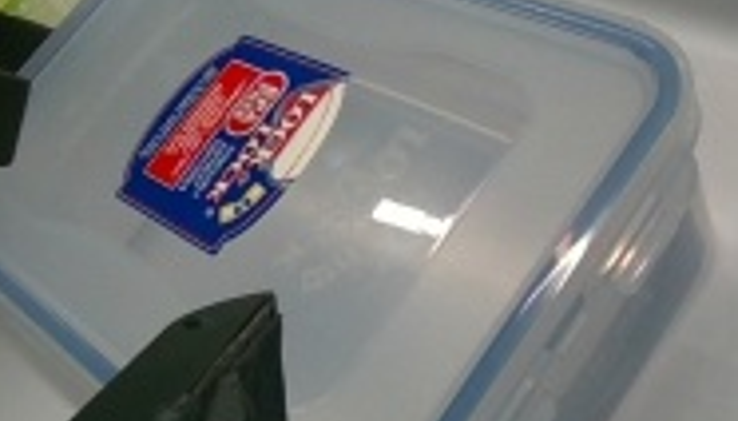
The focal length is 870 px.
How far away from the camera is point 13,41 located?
0.30 metres

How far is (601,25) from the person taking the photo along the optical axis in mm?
177

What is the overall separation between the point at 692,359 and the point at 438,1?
0.343 ft

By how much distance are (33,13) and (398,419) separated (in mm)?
258

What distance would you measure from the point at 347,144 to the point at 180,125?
0.167ft

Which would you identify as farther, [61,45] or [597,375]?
[61,45]

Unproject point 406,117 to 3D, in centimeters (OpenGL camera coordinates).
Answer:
(0.9, 1.9, -18.7)

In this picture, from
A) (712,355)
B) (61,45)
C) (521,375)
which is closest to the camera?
(521,375)

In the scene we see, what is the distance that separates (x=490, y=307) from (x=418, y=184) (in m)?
0.03

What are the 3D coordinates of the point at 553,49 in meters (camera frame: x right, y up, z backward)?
(0.039, 0.033, -0.179)

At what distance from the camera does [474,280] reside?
159mm

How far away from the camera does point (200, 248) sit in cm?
19.5

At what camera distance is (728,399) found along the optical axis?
0.19 metres

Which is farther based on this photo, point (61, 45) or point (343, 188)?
point (61, 45)

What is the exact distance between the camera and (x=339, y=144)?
0.19m

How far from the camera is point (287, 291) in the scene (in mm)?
177

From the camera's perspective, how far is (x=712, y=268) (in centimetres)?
21.0

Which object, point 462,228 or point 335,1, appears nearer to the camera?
point 462,228

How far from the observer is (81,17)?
27.4cm

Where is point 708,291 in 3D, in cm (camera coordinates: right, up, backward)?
(8.6, -2.0, -20.8)

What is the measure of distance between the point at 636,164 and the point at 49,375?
228mm

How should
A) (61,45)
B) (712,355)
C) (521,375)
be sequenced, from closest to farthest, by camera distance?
1. (521,375)
2. (712,355)
3. (61,45)
